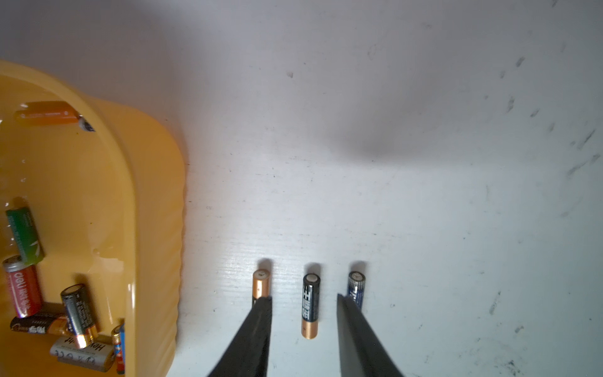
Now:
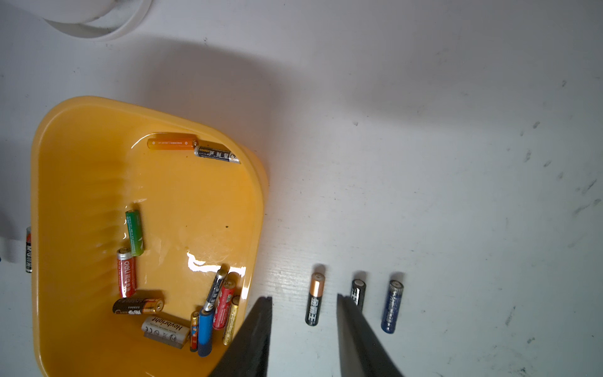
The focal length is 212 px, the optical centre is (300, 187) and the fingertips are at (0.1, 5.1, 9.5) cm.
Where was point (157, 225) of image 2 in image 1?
[54, 224]
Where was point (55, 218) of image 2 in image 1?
out of view
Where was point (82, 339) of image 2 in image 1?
out of view
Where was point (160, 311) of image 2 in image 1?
[71, 331]
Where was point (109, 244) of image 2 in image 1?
out of view
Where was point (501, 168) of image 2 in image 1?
[478, 123]
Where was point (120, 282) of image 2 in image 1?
[14, 300]
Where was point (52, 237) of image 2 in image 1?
out of view
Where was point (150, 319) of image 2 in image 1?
[63, 340]
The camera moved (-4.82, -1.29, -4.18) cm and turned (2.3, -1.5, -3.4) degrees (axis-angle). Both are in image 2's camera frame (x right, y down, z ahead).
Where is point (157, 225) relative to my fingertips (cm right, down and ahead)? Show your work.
Match in image 1: (54, 224)
Lens distortion: small
Corrected for the turn = (54, 224) rotated by (-2.3, 1.5, 3.4) degrees = (63, 217)
Disparity in x = 63 − 157 = -94 px
Pixels from centre = 63 − 300 = -237 px
Depth = (focal length × move right − pixels from centre × move ahead) ÷ disparity = (212 × (-4.82) − (-237) × (-4.18)) ÷ (-94) = (-1021.84 − 990.66) ÷ (-94) = -2012.5 ÷ (-94) = 21.4 cm
Right of the camera ≈ -14.6 cm
Down from the camera ≈ 3.6 cm
From the fingertips = (right, down, depth) − fingertips = (-14.6, 3.6, 21.4) − (0.1, 5.1, 9.5) = (-14.7, -1.5, 11.9) cm
Between the fingers? no
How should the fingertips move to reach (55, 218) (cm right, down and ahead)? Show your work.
Match in image 1: out of view, so can't triangulate
Depth by eye ≈ 16.2 cm
Right of the camera ≈ -18.9 cm
Down from the camera ≈ 2.3 cm
From the fingertips = (right, down, depth) − fingertips = (-18.9, 2.3, 16.2) − (0.1, 5.1, 9.5) = (-19.0, -2.8, 6.7) cm
Between the fingers? no
